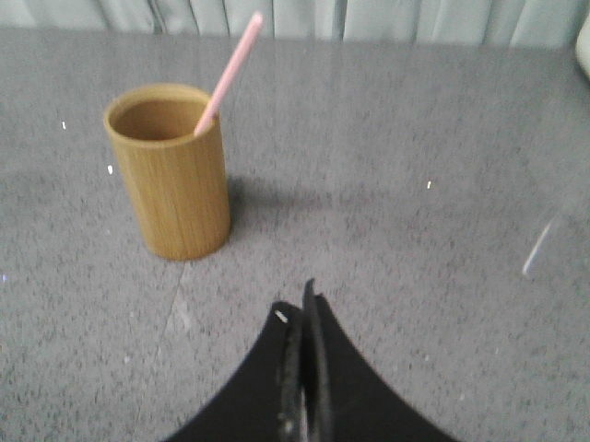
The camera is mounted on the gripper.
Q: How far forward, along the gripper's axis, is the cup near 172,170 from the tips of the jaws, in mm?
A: Looks like 215 mm.
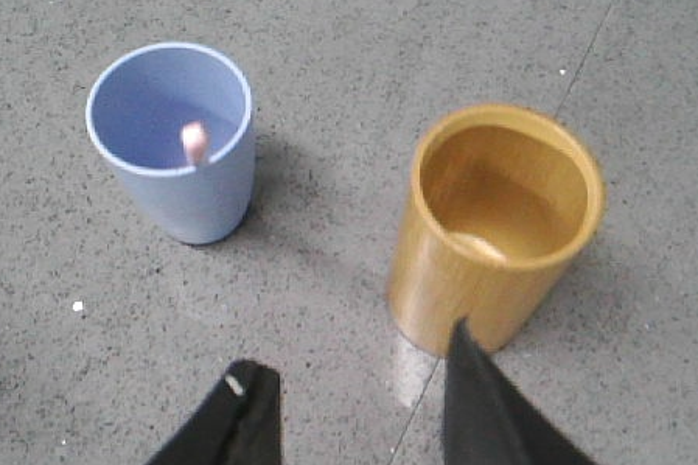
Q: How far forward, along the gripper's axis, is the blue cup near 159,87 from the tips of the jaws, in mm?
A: Looks like 301 mm.
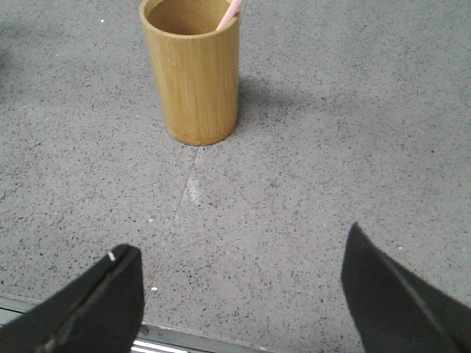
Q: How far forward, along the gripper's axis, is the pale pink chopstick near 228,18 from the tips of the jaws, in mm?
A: Looks like 214 mm.
